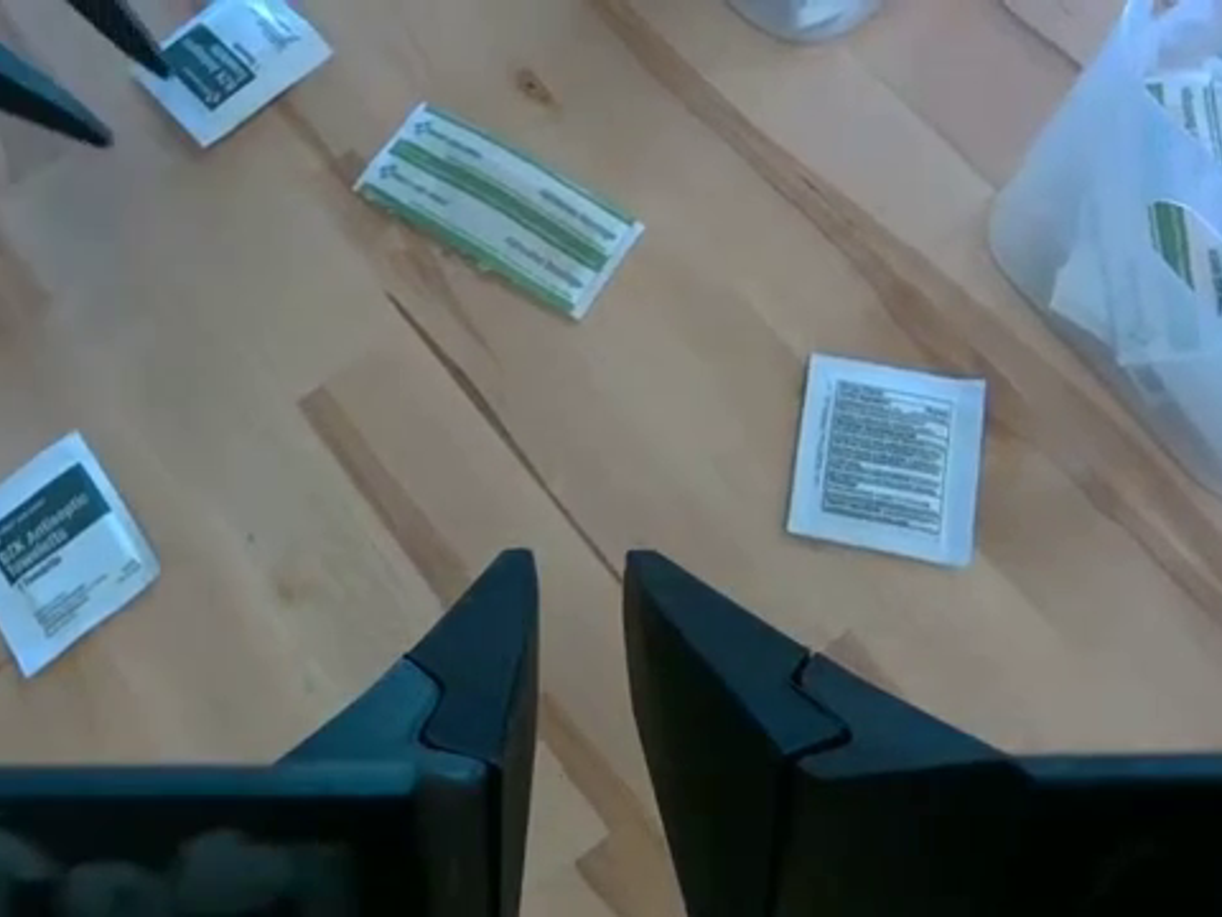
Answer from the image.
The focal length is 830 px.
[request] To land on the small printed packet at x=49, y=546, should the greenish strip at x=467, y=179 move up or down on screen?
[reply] Down
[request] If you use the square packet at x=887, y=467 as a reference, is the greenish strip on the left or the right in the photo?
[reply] Left
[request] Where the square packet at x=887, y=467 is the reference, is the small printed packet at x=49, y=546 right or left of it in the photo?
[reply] Left
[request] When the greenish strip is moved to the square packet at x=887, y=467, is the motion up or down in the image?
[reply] Down
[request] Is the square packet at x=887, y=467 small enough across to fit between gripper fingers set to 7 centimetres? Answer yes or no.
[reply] Yes
